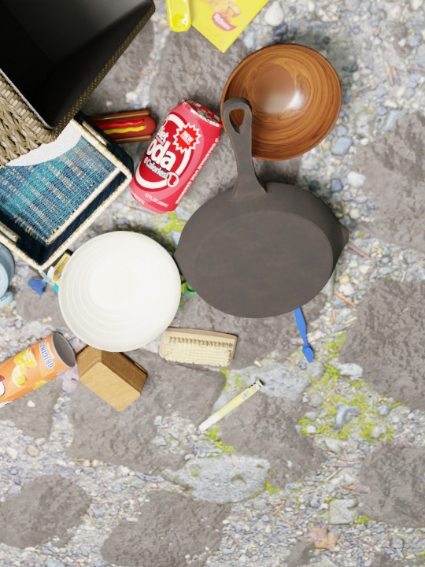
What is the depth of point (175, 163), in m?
0.92
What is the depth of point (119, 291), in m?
1.02
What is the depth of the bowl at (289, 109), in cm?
91.3
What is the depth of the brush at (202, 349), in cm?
111.8
